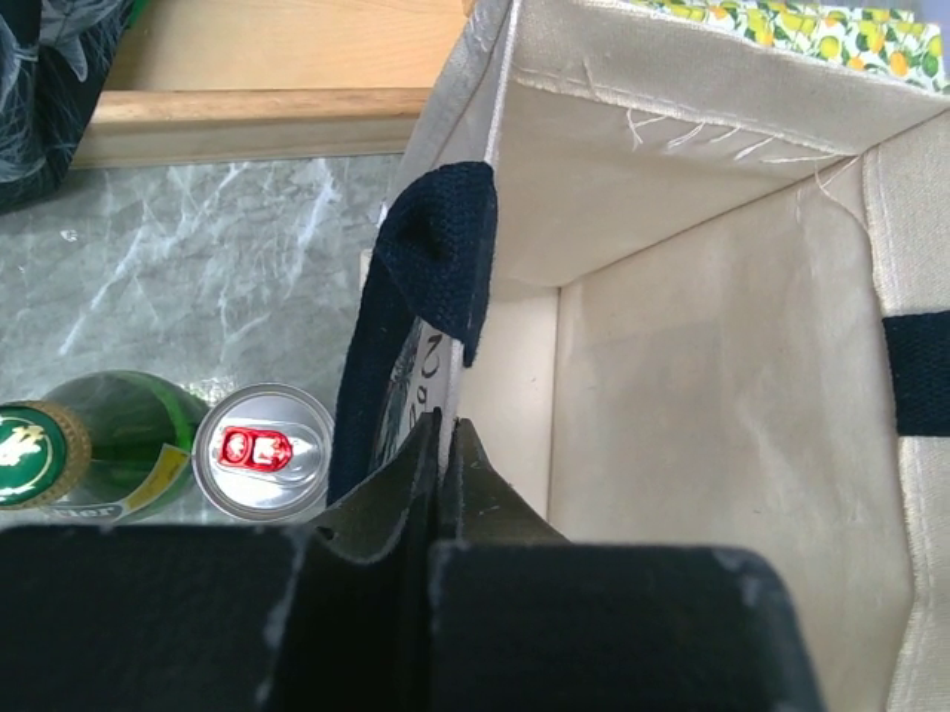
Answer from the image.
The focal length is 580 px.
[INFO] which closer to hand, the black strap at <918, 337> or the green cap at <45, 441>: The green cap.
[INFO] the silver-topped can at <261, 441> forward distance from tips along the approach axis: 30 mm.
[INFO] TCP lateral offset to the green-capped bottle at <97, 451>: 105 mm to the left.
